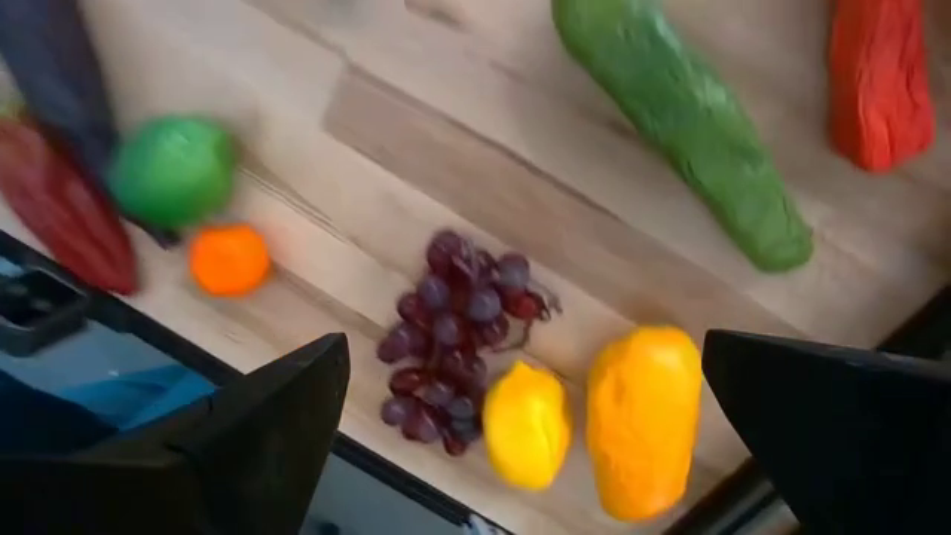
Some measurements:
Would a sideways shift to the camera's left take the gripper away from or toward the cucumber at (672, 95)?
Away from.
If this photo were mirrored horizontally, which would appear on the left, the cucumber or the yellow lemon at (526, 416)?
The cucumber.
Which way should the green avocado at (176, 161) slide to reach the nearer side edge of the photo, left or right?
Left.
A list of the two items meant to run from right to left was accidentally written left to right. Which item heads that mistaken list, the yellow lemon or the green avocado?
The green avocado.
